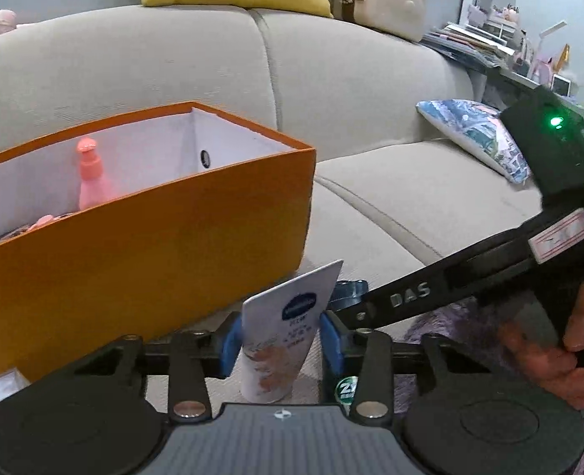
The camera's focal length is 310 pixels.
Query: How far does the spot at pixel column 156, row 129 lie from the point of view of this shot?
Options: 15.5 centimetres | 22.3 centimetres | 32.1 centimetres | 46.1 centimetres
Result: 32.1 centimetres
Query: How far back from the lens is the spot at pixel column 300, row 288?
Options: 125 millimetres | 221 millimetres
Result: 125 millimetres
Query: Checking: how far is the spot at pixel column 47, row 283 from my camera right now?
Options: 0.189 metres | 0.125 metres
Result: 0.125 metres
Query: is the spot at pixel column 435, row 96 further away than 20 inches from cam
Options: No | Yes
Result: Yes
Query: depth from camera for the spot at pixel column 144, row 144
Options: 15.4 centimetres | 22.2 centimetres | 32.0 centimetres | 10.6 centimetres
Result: 32.0 centimetres
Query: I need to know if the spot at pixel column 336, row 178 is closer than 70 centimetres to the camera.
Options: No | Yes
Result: Yes
